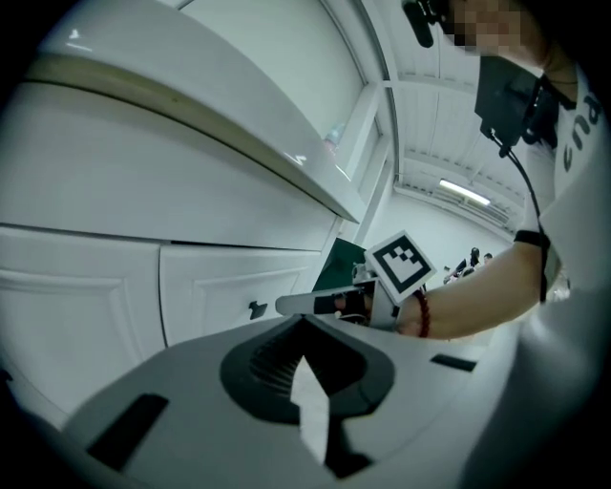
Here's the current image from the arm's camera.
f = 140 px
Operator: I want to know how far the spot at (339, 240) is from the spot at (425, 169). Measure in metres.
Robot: 3.206 m.
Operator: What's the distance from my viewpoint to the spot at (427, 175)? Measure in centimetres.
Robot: 245.7 cm.
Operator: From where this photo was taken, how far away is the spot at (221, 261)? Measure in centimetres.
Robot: 14.5 cm.
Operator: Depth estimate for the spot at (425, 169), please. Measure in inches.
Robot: 89.9 in.
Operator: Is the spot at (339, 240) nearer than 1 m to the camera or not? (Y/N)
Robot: Y.
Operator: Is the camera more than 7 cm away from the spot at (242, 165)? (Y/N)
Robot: Y.
